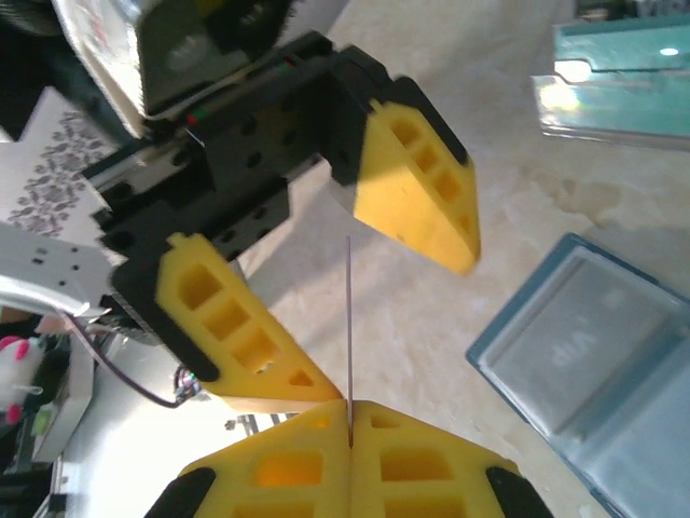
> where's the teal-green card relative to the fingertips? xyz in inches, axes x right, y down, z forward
(6.3, -5.6, 5.7)
